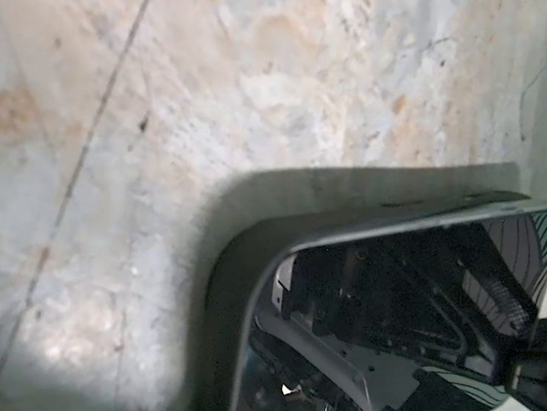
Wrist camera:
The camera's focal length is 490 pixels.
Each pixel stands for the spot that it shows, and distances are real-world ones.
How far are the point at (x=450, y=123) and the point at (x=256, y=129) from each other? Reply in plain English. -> The point at (x=450, y=123) and the point at (x=256, y=129) sit about 3.0 inches from each other.
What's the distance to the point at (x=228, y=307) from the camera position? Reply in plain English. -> In this image, the depth of the point at (x=228, y=307) is roughly 3.4 inches.
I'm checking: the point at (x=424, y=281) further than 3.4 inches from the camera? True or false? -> True.
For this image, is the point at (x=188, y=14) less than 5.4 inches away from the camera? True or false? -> True.
